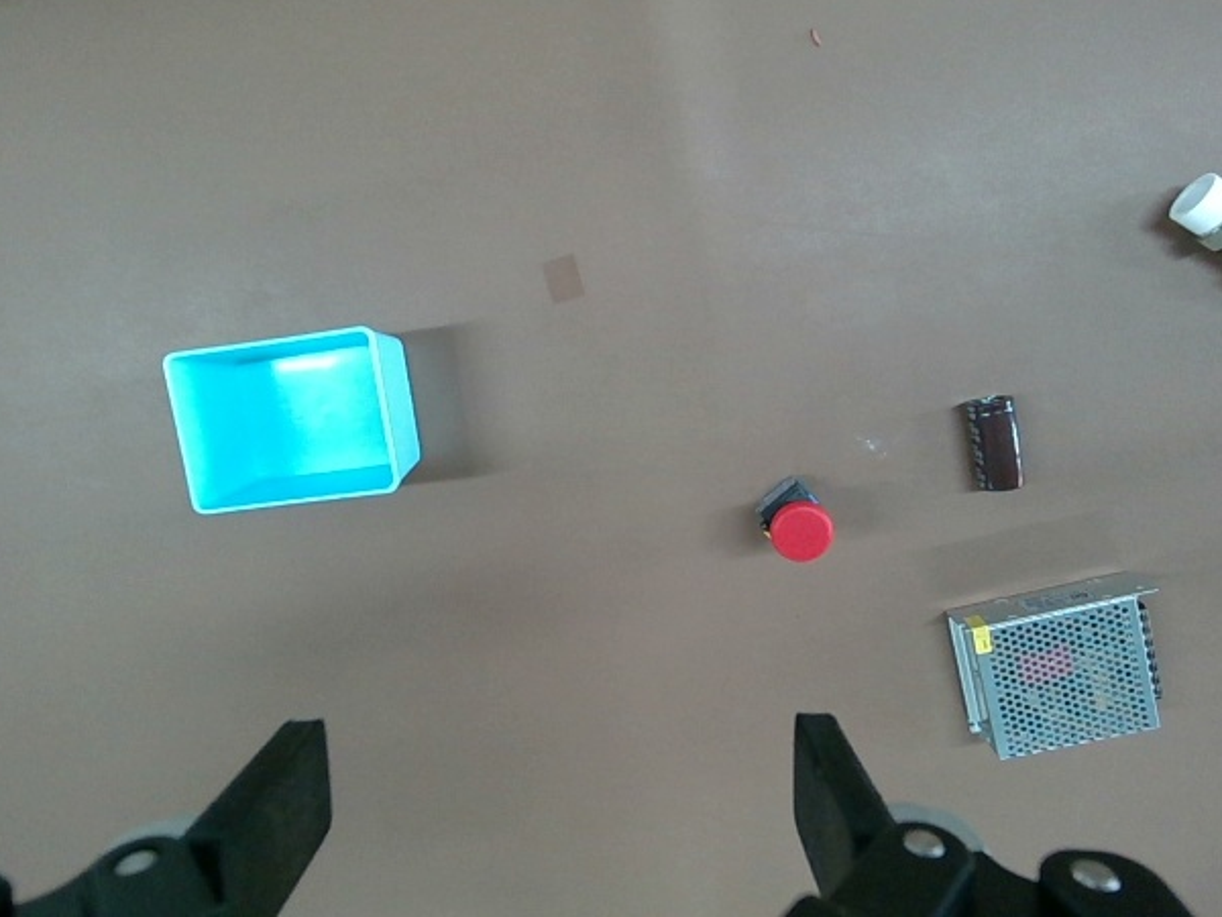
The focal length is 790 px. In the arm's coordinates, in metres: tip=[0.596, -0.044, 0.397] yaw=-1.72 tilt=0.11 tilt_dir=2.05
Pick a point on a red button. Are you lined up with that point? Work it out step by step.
Red button: at (801, 530)
Spot straight below the gripper: (651, 437)
Offset right in the picture ≈ 0.096 m
Offset up in the picture ≈ -0.048 m
Picture right, in the arm's axes = (cos(yaw), sin(yaw)) = (cos(-1.72), sin(-1.72)) = (-0.149, -0.989)
Picture up, in the arm's axes = (-sin(yaw), cos(yaw)) = (0.989, -0.149)
Move = offset right × picture right + offset up × picture up = 0.096 × (-0.149, -0.989) + (-0.048) × (0.989, -0.149) = (-0.062, -0.088) m
Goal = tip + move = (0.596, -0.044) + (-0.062, -0.088) = (0.534, -0.132) m
Length of the move = √((-0.062)² + (-0.088)²) = 0.108 m
Lined up (within 0.02 m)? 0.108 ≥ 0.02, so no
